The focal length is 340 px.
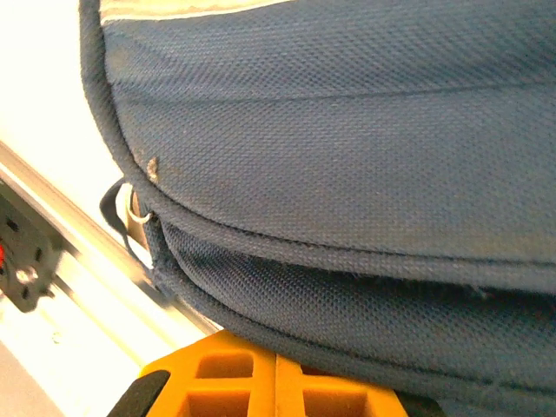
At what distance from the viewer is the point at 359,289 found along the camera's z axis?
0.061 meters

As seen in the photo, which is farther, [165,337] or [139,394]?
[165,337]

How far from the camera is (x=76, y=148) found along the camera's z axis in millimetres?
230

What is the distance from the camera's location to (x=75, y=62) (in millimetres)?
225

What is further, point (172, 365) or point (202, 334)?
point (202, 334)

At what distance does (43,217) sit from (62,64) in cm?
11.0

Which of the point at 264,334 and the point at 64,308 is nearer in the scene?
the point at 264,334

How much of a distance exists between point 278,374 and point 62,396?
0.277 m

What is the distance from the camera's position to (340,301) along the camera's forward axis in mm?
61

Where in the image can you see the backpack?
(347, 130)

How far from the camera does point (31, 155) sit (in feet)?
0.820

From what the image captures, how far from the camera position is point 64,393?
25.4 centimetres

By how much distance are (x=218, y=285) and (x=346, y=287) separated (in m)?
0.026

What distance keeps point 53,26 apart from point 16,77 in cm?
5.4

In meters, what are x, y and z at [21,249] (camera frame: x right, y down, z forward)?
(-0.191, 0.031, 0.248)

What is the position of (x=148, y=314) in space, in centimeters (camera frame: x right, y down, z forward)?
(-8.3, 6.8, 21.4)

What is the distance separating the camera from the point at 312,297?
62 millimetres

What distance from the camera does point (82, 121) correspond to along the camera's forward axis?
0.740 ft
